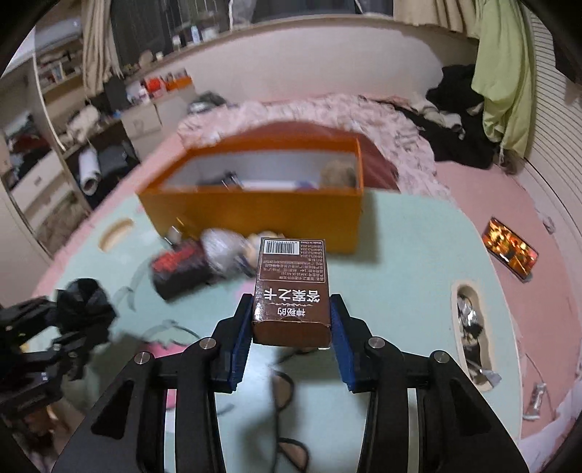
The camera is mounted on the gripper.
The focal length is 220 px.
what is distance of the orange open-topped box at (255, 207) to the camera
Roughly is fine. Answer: about 19 centimetres
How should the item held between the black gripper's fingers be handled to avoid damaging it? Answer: Grip its sides gently, without crushing
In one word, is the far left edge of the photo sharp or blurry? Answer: Blurry
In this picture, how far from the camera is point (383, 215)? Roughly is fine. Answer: about 23 centimetres
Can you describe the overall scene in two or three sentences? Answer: A black gripper holds a small brown package with white writing and a barcode above a pale green tabletop. Behind it are an orange open-topped box and several small items, with another black gripper at the left edge. The cluttered background includes pink and white ruffled fabric, a dark red cushion and hanging cloths.
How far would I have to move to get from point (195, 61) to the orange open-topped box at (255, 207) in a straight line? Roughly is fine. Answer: about 157 centimetres
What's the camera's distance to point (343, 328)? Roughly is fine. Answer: about 8 centimetres
